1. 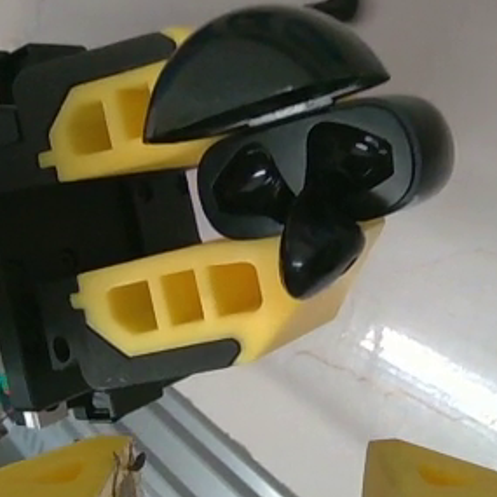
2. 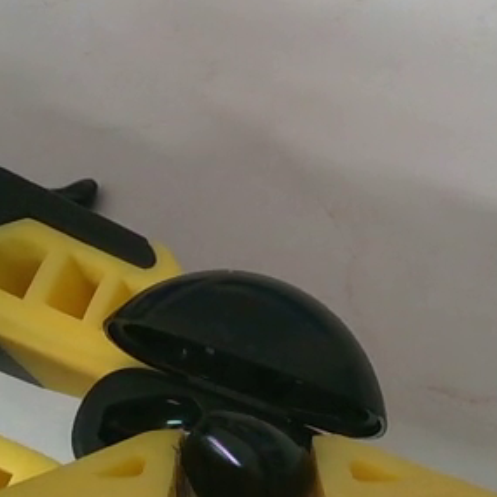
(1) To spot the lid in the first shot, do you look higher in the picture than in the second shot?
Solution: Yes
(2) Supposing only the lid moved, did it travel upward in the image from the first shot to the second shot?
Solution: No
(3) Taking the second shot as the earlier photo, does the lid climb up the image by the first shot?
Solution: Yes
